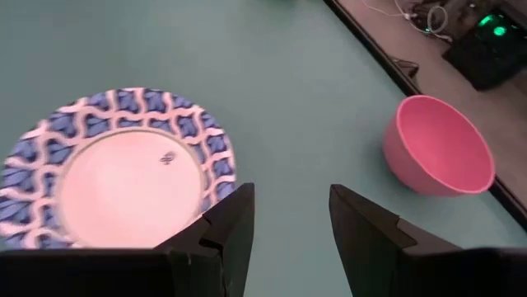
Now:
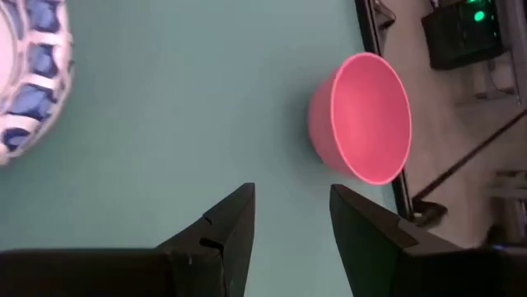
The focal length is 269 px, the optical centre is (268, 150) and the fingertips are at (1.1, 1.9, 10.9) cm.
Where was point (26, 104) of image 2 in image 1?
[224, 193]
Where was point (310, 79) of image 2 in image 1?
[377, 130]
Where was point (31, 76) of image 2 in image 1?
[221, 177]
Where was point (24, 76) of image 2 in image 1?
[215, 180]
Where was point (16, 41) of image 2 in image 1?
[200, 166]
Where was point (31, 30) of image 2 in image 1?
[213, 154]
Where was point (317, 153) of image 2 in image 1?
[404, 184]
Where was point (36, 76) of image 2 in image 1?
[224, 176]
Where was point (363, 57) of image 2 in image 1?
[411, 100]
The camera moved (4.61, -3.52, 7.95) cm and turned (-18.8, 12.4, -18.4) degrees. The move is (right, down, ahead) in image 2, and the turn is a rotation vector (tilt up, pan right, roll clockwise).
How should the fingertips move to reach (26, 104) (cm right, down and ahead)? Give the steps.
In image 1: (224, 193)
Lens distortion: small
Corrected for the turn = (224, 193) rotated by (18.8, -12.4, 18.4) degrees = (163, 78)
Shift in x = 163 - 26 = 137 px
Pixels from centre = 163 - 268 = -105 px
Depth = (focal length · move right - pixels from centre · move ahead) / shift = (269 · 4.61 - (-105) · 7.95) / 137 = (1240.09 - (-834.75)) / 137 = 2074.84 / 137 = 15.1 cm
Right of the camera ≈ -13.8 cm
Down from the camera ≈ -2.7 cm
Offset = (right, down, depth) - fingertips = (-13.8, -2.7, 15.1) - (1.1, 1.9, 10.9) = (-14.9, -4.6, 4.2) cm
Between the fingers? no
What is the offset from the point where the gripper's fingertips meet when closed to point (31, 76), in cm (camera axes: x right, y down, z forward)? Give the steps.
In image 1: (221, 177)
Lens distortion: small
Corrected for the turn = (221, 177) rotated by (18.8, -12.4, 18.4) degrees = (164, 59)
Shift in x = 164 - 31 = 133 px
Pixels from centre = 164 - 268 = -104 px
Depth = (focal length · move right - pixels from centre · move ahead) / shift = (269 · 4.61 - (-104) · 7.95) / 133 = (1240.09 - (-826.8)) / 133 = 2066.89 / 133 = 15.5 cm
Right of the camera ≈ -13.8 cm
Down from the camera ≈ -4.4 cm
Offset = (right, down, depth) - fingertips = (-13.8, -4.4, 15.5) - (1.1, 1.9, 10.9) = (-14.9, -6.3, 4.6) cm
Between the fingers? no
